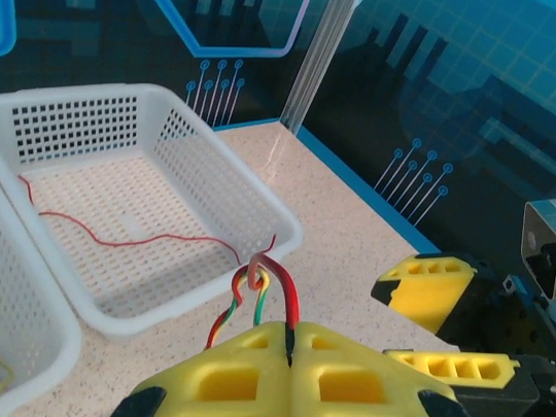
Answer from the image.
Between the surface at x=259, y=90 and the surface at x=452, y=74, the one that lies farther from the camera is the surface at x=259, y=90.
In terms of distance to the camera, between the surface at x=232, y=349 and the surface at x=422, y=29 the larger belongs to the surface at x=422, y=29.
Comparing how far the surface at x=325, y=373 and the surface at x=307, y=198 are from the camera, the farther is the surface at x=307, y=198.
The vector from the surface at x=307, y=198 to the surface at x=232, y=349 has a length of 64 centimeters.
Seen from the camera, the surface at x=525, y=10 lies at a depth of 56 centimeters.
